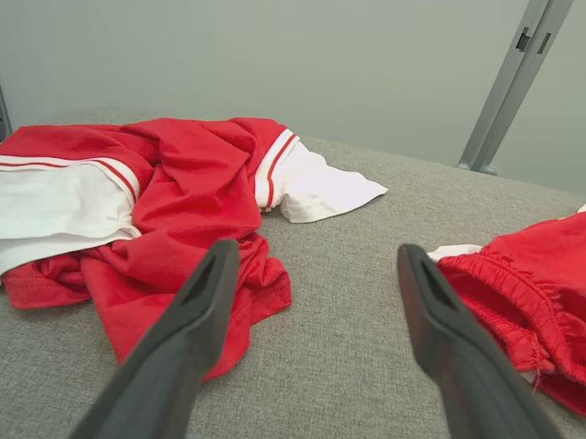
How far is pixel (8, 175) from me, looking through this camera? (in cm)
26.5
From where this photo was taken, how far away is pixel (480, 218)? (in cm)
35.7
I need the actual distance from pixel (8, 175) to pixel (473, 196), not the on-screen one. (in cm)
38.8
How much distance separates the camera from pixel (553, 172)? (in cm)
76.3
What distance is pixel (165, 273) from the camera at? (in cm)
19.4
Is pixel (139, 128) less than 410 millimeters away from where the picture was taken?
Yes.
